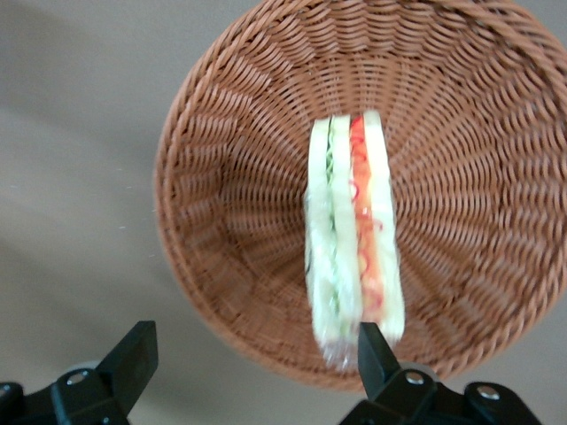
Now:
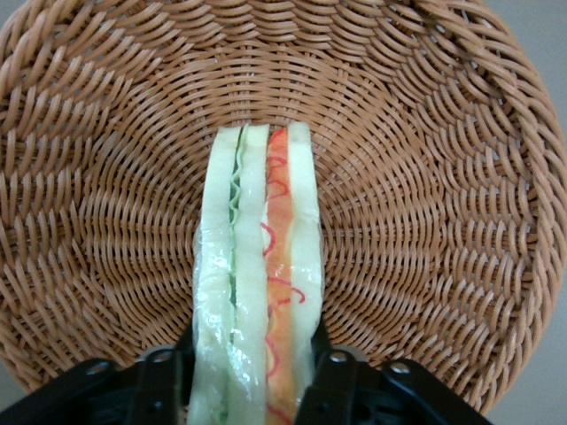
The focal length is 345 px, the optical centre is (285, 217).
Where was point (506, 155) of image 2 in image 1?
[543, 105]
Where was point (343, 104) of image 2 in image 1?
[408, 89]
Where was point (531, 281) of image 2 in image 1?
out of view
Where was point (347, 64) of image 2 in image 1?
[408, 58]
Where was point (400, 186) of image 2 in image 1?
[460, 144]
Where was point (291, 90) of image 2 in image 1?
[368, 85]
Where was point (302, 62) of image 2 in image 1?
[373, 63]
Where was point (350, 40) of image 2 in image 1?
[409, 41]
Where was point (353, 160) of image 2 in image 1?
[422, 129]
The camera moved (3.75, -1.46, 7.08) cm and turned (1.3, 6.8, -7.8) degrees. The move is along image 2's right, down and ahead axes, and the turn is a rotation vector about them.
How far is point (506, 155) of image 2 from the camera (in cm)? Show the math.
Match in image 1: (543, 105)
Lens distortion: small
Corrected for the turn = (543, 105) rotated by (-1.3, -6.8, 7.8) degrees = (494, 152)
Parallax in x = 494 - 506 = -12 px
Pixels from centre = 494 - 285 = 209 px
Depth = (focal length * move right - pixels from centre * move ahead) / parallax = (345 * 3.75 - 209 * 7.08) / (-12) = (1293.75 - 1479.72) / (-12) = -185.97 / (-12) = 15.5 cm
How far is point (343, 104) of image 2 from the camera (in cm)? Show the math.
Match in image 1: (408, 89)
Lens distortion: small
Corrected for the turn = (408, 89) rotated by (-1.3, -6.8, 7.8) degrees = (378, 117)
Parallax in x = 378 - 343 = 35 px
Pixels from centre = 378 - 285 = 93 px
Depth = (focal length * move right - pixels from centre * move ahead) / parallax = (345 * 3.75 - 93 * 7.08) / 35 = (1293.75 - 658.44) / 35 = 635.31 / 35 = 18.2 cm
